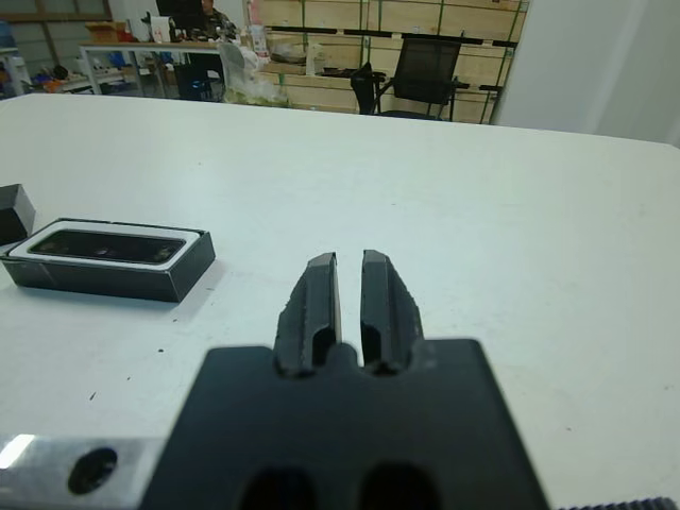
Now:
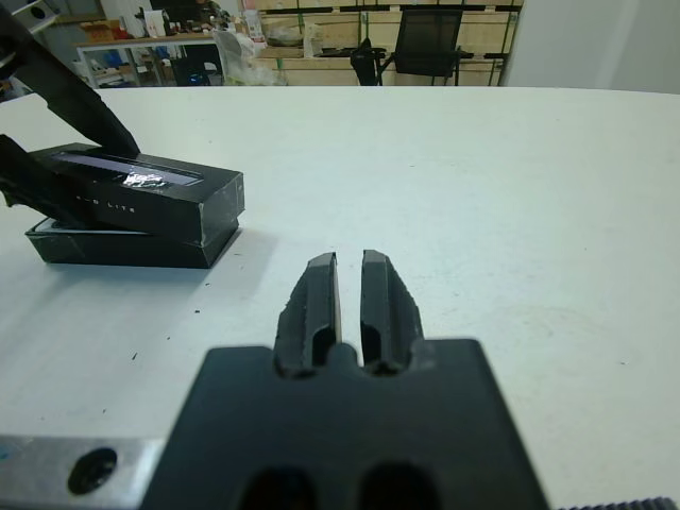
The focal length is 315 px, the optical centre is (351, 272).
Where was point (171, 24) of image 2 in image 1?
[177, 31]
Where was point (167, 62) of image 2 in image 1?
[170, 66]
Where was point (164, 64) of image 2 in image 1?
[167, 68]
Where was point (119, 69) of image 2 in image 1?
[121, 70]
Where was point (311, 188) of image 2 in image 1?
[293, 221]
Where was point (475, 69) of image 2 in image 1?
[470, 99]
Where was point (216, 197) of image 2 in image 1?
moved
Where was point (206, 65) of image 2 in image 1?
[209, 73]
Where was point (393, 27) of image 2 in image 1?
[394, 53]
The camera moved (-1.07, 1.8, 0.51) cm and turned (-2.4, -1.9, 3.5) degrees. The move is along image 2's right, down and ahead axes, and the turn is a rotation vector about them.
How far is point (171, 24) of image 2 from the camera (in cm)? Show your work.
Same point in image 1: (177, 31)
Lens distortion: small
Without the rotation = (177, 31) rotated by (2.4, 1.9, -3.5) degrees = (170, 25)
Shift in x = 170 - 171 = -1 px, too small to triangulate
Estimated depth ≈ 291.8 cm
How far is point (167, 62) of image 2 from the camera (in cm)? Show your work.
Same point in image 1: (170, 66)
Lens distortion: small
Without the rotation = (170, 66) rotated by (2.4, 1.9, -3.5) degrees = (166, 62)
Shift in x = 166 - 167 = -1 px, too small to triangulate
Estimated depth ≈ 314.9 cm
